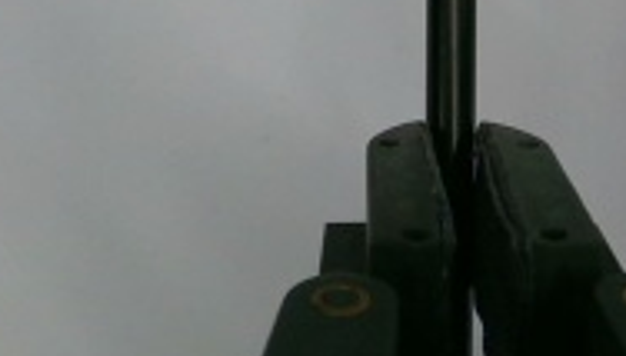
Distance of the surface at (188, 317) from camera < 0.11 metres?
No.
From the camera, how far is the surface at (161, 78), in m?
Roughly 0.171 metres.
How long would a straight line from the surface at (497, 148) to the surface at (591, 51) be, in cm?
Roughly 7.7 centimetres.
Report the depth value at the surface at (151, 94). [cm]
Roughly 17.1 centimetres.
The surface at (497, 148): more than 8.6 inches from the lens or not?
No.
